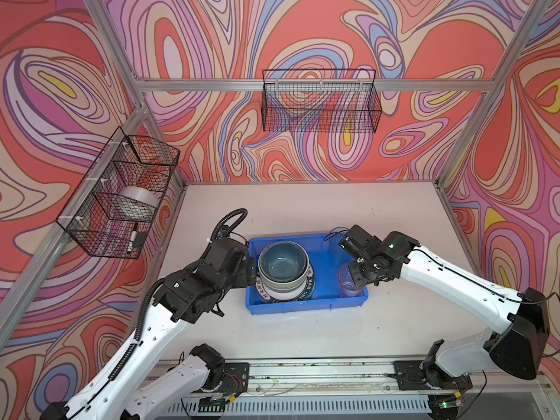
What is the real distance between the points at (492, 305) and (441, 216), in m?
0.763
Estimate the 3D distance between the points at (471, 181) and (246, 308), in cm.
97.0
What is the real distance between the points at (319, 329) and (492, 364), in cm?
45.7
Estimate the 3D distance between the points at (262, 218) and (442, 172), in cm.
84.4
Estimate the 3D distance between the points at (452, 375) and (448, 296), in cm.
26.9
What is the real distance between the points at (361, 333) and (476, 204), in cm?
65.8
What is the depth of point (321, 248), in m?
0.998
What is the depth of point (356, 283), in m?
0.692
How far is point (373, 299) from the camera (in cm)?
89.1
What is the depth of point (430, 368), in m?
0.662
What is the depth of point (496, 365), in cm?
48.8
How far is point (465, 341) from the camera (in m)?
0.574
